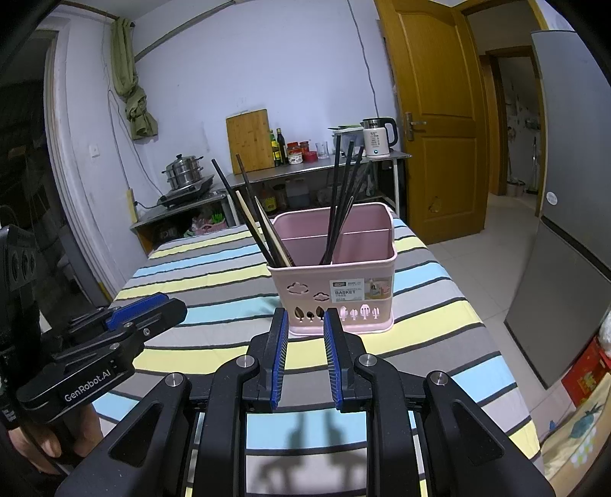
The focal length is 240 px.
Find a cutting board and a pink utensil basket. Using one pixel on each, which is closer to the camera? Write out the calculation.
Cutting board: at (246, 140), depth ≈ 149.6 cm
Pink utensil basket: at (336, 291), depth ≈ 26.6 cm
Depths: 26.6 < 149.6
Closer to the camera: pink utensil basket
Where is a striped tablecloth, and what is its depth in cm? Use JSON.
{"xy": [214, 275], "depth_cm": 48.6}
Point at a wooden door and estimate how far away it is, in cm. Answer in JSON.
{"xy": [439, 115], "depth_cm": 116.3}
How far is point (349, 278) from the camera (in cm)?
25.3
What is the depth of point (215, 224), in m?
1.353
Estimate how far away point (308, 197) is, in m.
1.652
